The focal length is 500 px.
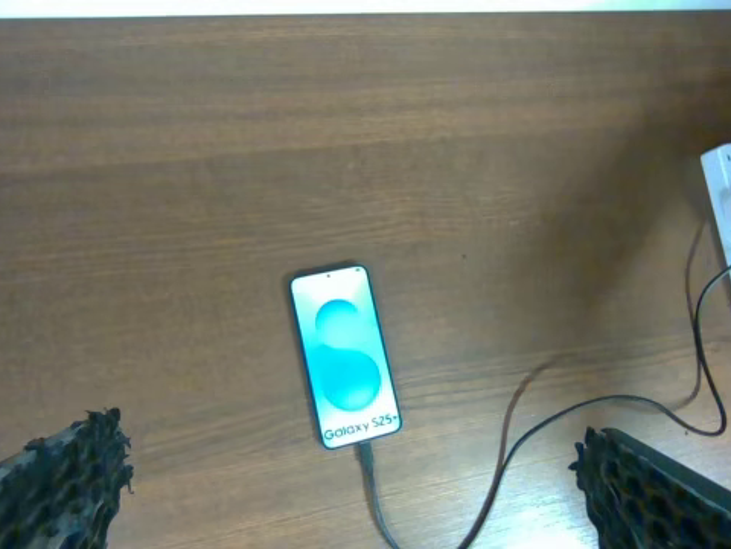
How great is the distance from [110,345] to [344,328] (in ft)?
0.672

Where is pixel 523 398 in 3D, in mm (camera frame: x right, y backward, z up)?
(158, -496, -125)

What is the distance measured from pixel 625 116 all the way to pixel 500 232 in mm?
232

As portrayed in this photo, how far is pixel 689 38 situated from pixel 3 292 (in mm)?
826

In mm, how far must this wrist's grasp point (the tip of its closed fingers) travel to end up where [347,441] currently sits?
369

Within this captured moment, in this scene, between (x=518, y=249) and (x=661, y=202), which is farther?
(x=661, y=202)

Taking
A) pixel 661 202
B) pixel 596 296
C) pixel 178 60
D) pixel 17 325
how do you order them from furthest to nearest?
pixel 661 202 → pixel 596 296 → pixel 178 60 → pixel 17 325

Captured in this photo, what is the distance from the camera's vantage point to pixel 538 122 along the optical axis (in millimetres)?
563

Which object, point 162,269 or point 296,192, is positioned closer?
point 162,269

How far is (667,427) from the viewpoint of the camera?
0.526m

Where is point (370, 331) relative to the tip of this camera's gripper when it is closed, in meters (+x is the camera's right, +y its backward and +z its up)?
(0.007, -0.370, -0.020)

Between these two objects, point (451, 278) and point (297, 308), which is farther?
point (451, 278)

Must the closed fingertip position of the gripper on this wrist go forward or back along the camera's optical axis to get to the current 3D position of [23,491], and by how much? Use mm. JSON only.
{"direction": "back", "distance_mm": 26}

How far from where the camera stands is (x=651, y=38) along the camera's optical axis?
625 mm

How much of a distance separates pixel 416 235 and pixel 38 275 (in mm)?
346

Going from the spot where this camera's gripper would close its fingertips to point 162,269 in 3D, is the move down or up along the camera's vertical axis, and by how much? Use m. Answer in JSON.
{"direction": "up", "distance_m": 0.039}

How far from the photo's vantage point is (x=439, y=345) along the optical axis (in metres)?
0.487

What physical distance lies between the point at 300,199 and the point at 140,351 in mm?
201

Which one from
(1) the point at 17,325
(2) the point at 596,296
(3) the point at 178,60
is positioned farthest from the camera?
(2) the point at 596,296

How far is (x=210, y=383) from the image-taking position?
436 millimetres

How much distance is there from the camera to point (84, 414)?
1.342ft

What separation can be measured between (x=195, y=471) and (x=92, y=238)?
22.4cm

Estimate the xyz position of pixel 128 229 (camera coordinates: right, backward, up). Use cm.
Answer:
(-21.4, -44.4, 4.1)

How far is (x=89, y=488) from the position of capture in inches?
3.31

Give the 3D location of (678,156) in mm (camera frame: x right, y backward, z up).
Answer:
(381, -599, 144)

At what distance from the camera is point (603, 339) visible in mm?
529

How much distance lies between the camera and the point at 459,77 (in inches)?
21.69
